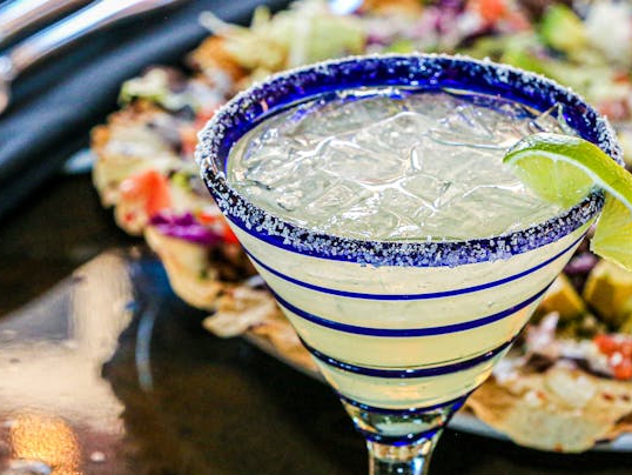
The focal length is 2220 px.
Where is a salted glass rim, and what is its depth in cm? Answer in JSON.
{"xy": [394, 77], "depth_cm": 66.3}
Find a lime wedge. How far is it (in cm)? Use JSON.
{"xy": [622, 212], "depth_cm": 59.3}
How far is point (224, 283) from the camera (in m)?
0.770
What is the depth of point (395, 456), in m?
0.655
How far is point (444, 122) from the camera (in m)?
0.646
